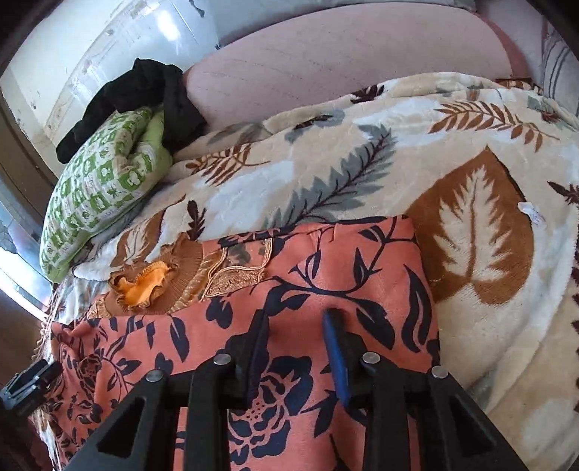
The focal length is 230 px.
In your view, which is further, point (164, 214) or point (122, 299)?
point (164, 214)

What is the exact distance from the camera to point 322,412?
0.08 m

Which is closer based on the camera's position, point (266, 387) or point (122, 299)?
point (266, 387)

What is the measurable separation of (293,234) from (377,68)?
0.31 metres

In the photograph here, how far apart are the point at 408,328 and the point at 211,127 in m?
0.40

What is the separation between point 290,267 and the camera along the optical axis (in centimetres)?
15.1

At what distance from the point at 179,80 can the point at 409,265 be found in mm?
489

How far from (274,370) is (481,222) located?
169mm

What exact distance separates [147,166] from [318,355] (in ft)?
1.20

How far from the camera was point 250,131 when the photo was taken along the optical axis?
0.34 m

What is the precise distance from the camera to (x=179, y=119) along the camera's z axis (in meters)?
0.34

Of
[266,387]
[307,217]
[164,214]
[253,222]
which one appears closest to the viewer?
[266,387]

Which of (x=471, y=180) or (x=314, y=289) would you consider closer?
(x=314, y=289)

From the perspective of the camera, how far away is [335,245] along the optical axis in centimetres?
12.5

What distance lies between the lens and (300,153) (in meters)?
0.25

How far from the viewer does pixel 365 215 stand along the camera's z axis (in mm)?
167

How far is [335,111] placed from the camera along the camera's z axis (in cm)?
29.1

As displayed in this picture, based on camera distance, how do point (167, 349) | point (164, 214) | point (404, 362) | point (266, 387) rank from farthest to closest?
point (164, 214), point (167, 349), point (266, 387), point (404, 362)

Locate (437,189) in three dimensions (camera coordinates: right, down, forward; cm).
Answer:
(11.8, -4.0, 15.5)

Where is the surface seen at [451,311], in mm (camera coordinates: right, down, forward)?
(93, 41, 101)

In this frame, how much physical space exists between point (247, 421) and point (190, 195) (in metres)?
0.29

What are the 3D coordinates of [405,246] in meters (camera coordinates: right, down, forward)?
(0.063, 0.005, 0.114)

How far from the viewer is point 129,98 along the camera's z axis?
340 mm
